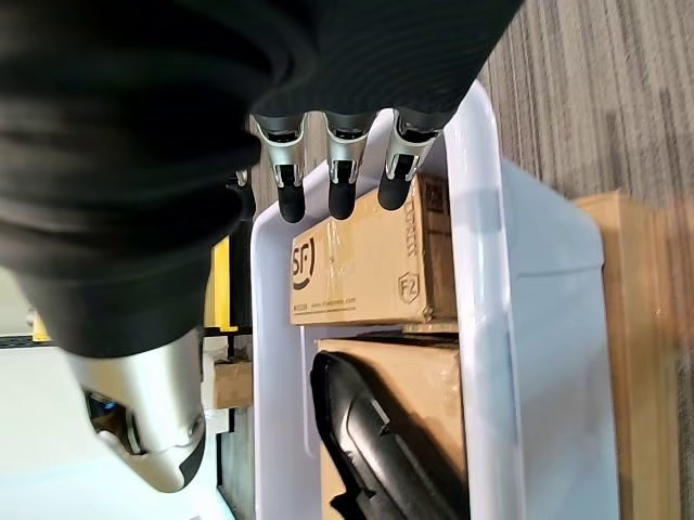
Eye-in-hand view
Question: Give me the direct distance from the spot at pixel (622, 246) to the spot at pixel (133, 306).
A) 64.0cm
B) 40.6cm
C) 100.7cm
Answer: B) 40.6cm

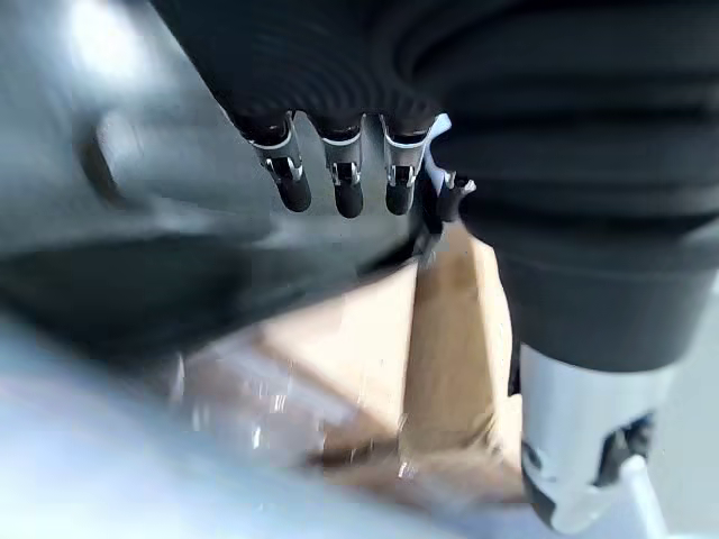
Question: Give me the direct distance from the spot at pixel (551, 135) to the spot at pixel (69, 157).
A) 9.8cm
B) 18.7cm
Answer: B) 18.7cm

